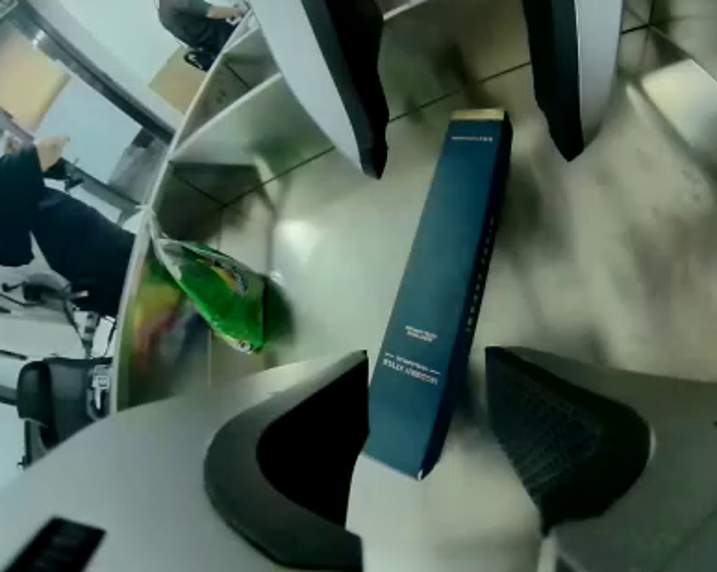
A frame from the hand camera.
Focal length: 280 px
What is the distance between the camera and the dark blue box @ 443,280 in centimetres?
approximately 14 cm
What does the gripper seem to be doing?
picking up a box
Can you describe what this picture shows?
A gripper's jaws are around a long dark blue box on a pale surface, with a shiny green packet to the left and people in the background.
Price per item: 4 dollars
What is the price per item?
The price per item is 4 dollars.
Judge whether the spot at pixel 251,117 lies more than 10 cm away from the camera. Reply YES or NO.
YES
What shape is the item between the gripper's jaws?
long and rectangular
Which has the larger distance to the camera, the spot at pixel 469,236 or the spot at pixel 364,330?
the spot at pixel 364,330
